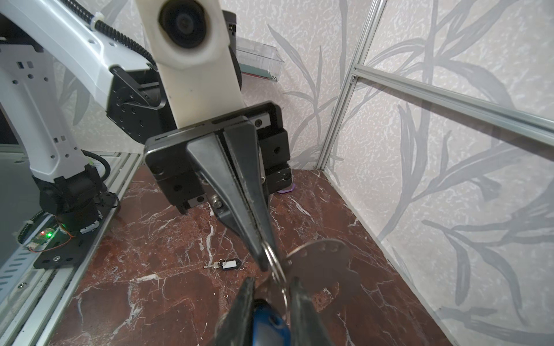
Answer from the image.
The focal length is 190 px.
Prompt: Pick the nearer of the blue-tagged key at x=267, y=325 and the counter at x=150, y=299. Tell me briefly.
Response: The blue-tagged key is closer to the camera.

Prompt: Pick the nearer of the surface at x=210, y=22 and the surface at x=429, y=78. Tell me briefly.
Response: The surface at x=210, y=22 is closer to the camera.

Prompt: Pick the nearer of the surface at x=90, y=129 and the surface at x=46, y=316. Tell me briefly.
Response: The surface at x=46, y=316 is closer to the camera.

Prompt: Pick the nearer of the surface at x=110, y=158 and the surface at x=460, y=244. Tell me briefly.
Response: The surface at x=460, y=244 is closer to the camera.

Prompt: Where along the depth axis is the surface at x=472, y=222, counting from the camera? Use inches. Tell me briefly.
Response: Its depth is about 15.9 in.

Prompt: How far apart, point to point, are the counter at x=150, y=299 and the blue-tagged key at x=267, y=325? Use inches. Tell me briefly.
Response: My estimate is 15.4 in.

